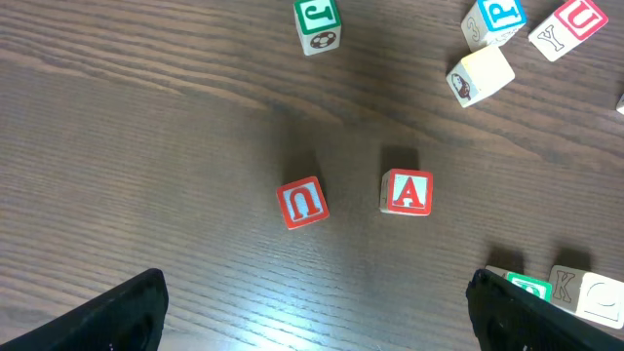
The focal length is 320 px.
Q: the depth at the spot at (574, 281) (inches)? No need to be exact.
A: 8 inches.
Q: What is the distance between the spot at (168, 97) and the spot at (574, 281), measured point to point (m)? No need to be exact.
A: 0.33 metres.
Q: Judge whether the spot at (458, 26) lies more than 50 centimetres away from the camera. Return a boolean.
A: False
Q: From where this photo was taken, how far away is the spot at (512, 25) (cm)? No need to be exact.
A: 23 centimetres.
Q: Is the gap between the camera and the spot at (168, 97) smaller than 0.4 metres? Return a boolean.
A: True
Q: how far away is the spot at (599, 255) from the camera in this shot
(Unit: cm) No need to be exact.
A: 24 centimetres.
